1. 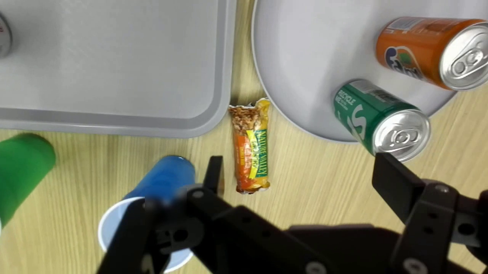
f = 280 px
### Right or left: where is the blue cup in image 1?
left

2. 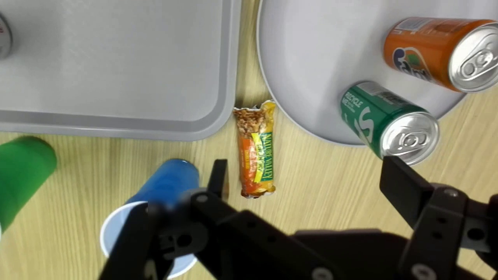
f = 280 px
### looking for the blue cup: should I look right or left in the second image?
left

